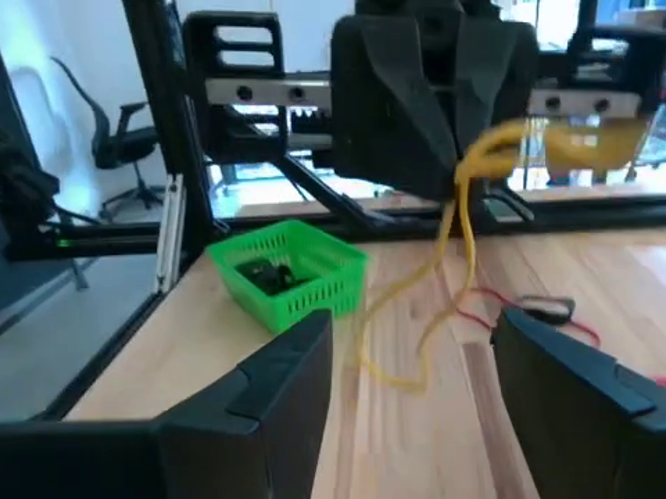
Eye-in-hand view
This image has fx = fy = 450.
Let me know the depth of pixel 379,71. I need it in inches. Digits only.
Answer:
5.7
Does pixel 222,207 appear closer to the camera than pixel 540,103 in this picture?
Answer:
no
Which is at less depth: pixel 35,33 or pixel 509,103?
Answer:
pixel 509,103
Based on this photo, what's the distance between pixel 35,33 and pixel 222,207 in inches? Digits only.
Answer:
128.1
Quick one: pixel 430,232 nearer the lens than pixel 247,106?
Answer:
no
